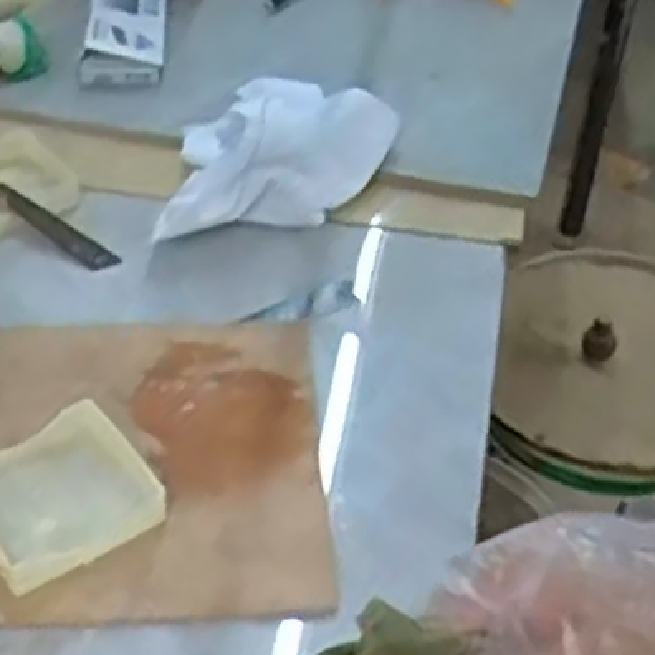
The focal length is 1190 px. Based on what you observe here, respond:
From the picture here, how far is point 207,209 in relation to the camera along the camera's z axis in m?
0.667

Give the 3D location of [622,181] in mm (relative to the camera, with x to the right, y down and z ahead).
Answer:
(541, -269, 2197)

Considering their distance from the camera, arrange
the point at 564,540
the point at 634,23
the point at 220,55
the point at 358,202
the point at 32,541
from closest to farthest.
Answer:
the point at 564,540 < the point at 32,541 < the point at 358,202 < the point at 220,55 < the point at 634,23

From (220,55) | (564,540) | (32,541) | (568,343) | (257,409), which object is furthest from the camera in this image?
(568,343)

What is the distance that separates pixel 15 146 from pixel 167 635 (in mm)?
373

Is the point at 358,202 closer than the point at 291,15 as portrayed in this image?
Yes

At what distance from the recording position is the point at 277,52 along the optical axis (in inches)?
32.86

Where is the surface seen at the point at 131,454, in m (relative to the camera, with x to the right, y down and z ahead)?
(-0.088, 0.057, 0.531)

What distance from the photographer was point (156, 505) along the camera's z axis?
0.517m

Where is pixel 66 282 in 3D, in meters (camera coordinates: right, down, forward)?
(-0.145, -0.025, 0.656)

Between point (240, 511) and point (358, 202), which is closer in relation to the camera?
point (240, 511)

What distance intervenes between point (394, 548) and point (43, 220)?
29.2 cm

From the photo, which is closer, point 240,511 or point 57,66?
point 240,511

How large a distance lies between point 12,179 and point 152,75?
13.3cm

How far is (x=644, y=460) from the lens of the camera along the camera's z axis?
1.178m

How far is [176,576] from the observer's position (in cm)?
50.1

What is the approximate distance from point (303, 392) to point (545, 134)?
0.311m

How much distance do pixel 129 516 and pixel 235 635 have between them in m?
0.073

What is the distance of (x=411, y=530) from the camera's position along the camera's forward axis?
1.740 ft

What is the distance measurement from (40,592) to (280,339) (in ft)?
0.631

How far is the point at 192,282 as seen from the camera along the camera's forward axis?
67.7 cm

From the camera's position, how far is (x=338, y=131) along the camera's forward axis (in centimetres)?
69.2

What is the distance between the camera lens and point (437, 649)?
0.344 meters
